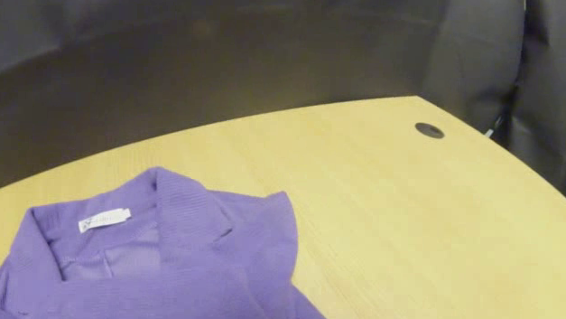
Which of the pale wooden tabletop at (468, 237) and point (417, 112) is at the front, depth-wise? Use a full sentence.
In the depth comparison of the pale wooden tabletop at (468, 237) and point (417, 112), the closer one is the pale wooden tabletop at (468, 237).

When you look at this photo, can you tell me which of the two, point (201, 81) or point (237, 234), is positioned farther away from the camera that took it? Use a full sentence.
As for point (201, 81) and point (237, 234), the farther away is point (201, 81).

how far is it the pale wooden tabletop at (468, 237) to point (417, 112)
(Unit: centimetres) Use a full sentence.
The segment joining the pale wooden tabletop at (468, 237) and point (417, 112) has a length of 33.3 centimetres.

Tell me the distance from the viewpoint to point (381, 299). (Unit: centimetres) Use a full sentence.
The depth of point (381, 299) is 18.6 centimetres.

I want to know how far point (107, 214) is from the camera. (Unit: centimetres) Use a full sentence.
The distance from the camera to point (107, 214) is 24.0 centimetres.

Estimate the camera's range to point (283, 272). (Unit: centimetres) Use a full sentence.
Seen from the camera, point (283, 272) lies at a depth of 20.2 centimetres.

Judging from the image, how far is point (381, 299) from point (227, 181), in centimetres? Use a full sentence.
The distance from point (381, 299) to point (227, 181) is 20.4 centimetres.

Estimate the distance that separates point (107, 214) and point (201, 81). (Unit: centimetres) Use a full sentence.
Point (201, 81) lies at a distance from point (107, 214) of about 24.3 centimetres.

